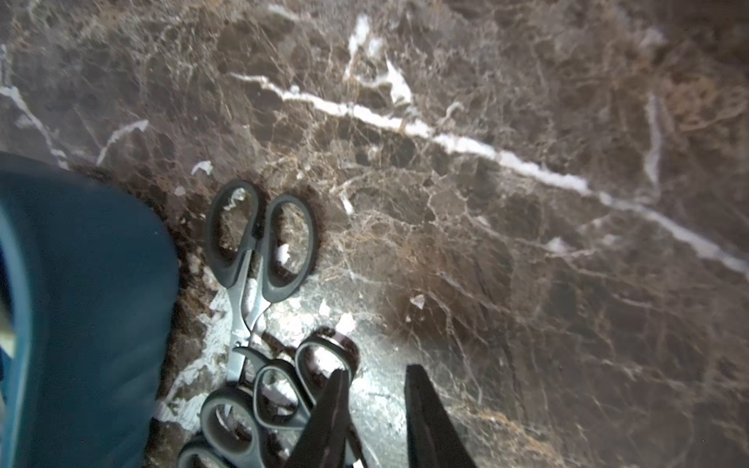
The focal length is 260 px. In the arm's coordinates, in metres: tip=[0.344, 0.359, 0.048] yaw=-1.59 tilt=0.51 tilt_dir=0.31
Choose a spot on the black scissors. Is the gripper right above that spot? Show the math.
Black scissors: pixel (230, 451)
Spot straight below the gripper: (384, 349)
Gap right in the image ~ -0.077 m
Gap up in the image ~ -0.051 m
Image right, in the arm's axes = (cos(yaw), sin(yaw)) = (cos(-1.59), sin(-1.59)) = (-0.019, -1.000)
Image up, in the arm's axes = (-sin(yaw), cos(yaw)) = (1.000, -0.019)
Move = gap right * image right + gap up * image up = -0.077 * (-0.019, -1.000) + (-0.051) * (1.000, -0.019) = (-0.050, 0.078) m
New position = tip + move = (0.344, 0.359) + (-0.050, 0.078) = (0.294, 0.437) m
Length of the move = sqrt((-0.050)**2 + 0.078**2) = 0.093 m
Lined up (within 0.02 m)? 0.093 >= 0.02, so no
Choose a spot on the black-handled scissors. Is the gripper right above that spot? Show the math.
Black-handled scissors: pixel (230, 265)
Spot straight below the gripper: (384, 349)
Gap right in the image ~ -0.077 m
Gap up in the image ~ 0.037 m
Image right, in the arm's axes = (cos(yaw), sin(yaw)) = (cos(-1.59), sin(-1.59)) = (-0.019, -1.000)
Image up, in the arm's axes = (-sin(yaw), cos(yaw)) = (1.000, -0.019)
Move = gap right * image right + gap up * image up = -0.077 * (-0.019, -1.000) + 0.037 * (1.000, -0.019) = (0.038, 0.076) m
New position = tip + move = (0.344, 0.359) + (0.038, 0.076) = (0.382, 0.435) m
Length of the move = sqrt(0.038**2 + 0.076**2) = 0.085 m
Lined up (within 0.02 m)? 0.085 >= 0.02, so no
